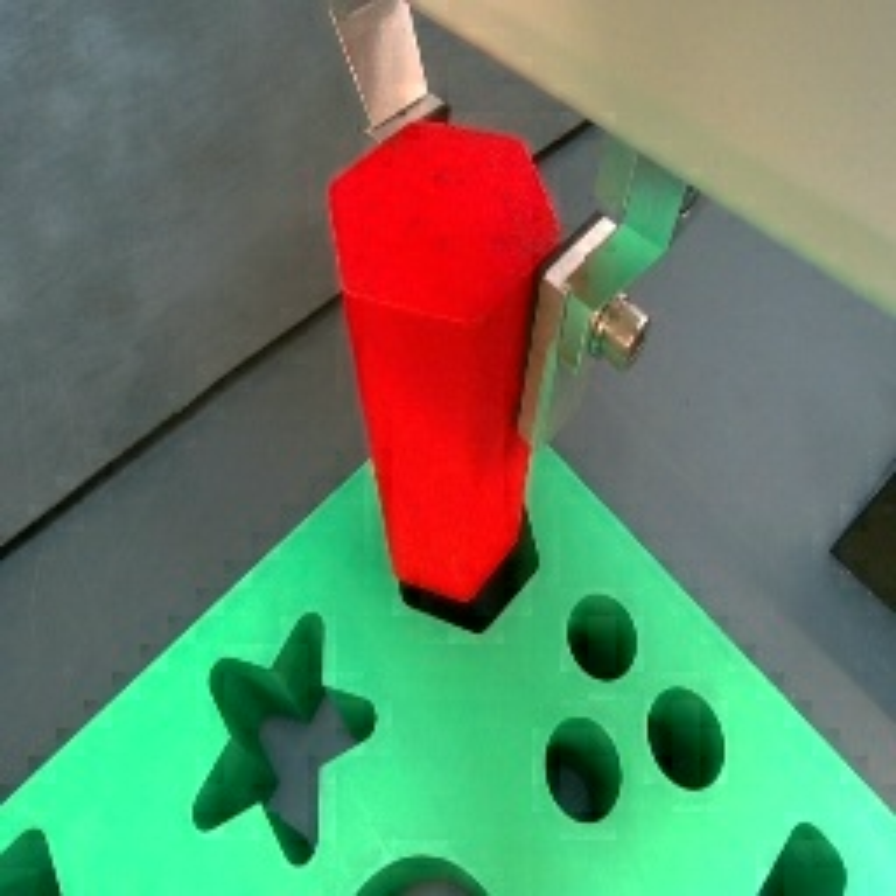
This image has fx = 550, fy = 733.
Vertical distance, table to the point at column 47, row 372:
0.039 m.
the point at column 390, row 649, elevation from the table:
0.049 m.
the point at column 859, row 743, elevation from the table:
0.000 m.
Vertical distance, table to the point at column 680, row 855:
0.049 m.
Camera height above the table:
0.219 m.
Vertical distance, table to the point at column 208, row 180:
0.060 m.
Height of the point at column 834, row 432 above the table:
0.000 m.
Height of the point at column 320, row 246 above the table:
0.023 m.
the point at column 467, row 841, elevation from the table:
0.049 m.
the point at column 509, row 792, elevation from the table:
0.049 m.
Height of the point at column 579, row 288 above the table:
0.147 m.
